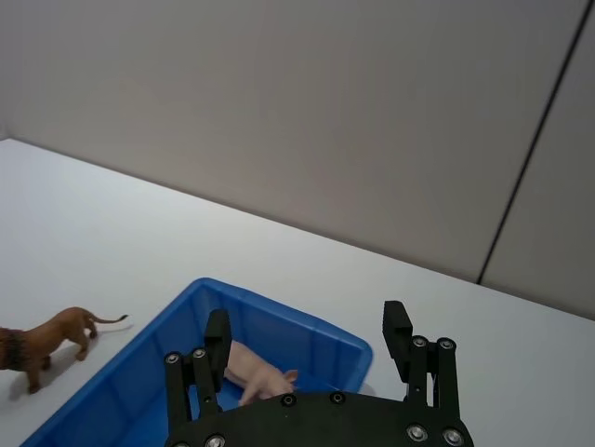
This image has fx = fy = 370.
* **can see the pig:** yes
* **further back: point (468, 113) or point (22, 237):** point (22, 237)
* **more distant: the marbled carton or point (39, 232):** not in frame
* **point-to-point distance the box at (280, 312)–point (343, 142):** 9in
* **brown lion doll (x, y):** (42, 347)
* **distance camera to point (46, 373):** 14in
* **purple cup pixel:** no purple cup in view
